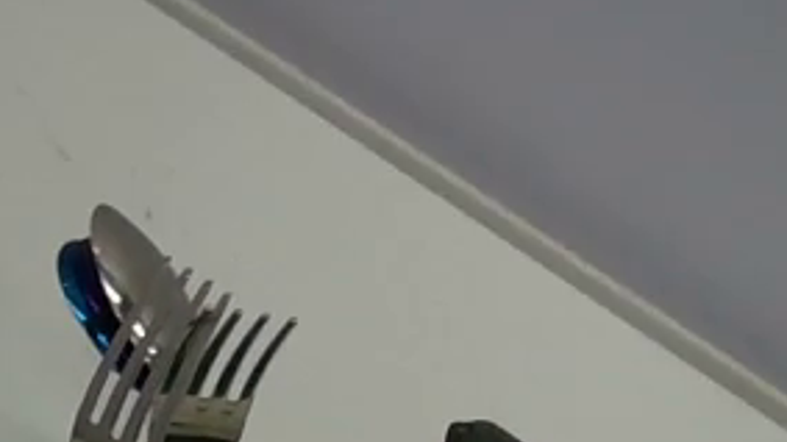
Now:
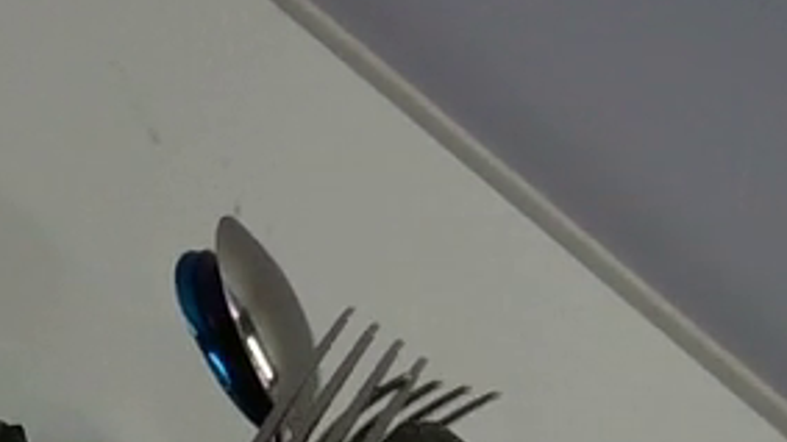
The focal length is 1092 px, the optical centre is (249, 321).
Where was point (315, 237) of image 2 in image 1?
[227, 236]
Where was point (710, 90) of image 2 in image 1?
[595, 66]
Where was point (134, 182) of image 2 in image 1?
[46, 196]
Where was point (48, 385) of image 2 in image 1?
out of view
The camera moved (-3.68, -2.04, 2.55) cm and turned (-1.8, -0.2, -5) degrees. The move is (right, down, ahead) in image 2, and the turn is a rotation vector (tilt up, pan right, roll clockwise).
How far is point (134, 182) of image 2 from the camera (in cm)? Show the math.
In image 1: (46, 196)
Lens distortion: small
With the camera's turn undone = (46, 196) rotated by (1.8, 0.2, 5) degrees = (62, 144)
Shift in x = 62 - 134 = -72 px
Pixels from centre = 62 - 249 = -187 px
Depth = (focal length * move right - pixels from centre * move ahead) / shift = (1092 * (-3.68) - (-187) * 2.55) / (-72) = (-4018.56 - (-476.85)) / (-72) = -3541.71 / (-72) = 49.2 cm
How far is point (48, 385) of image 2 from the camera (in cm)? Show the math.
In image 1: out of view, so can't triangulate
Depth: about 41.7 cm
